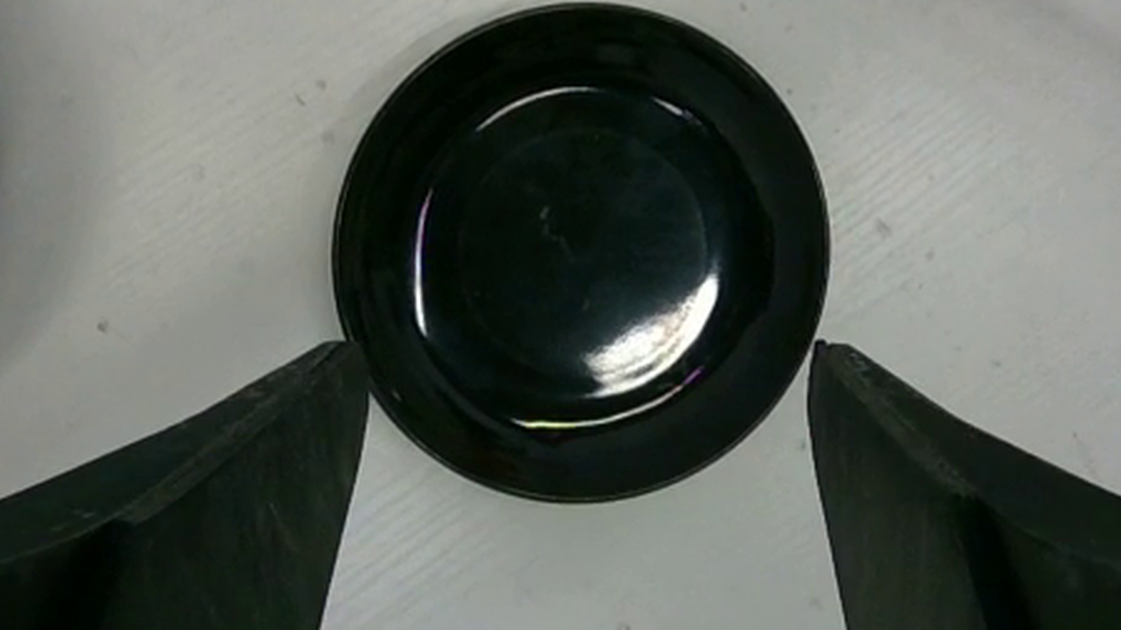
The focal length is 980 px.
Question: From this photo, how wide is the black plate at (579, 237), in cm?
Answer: 14.7 centimeters

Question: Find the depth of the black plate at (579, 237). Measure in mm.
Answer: 299 millimeters

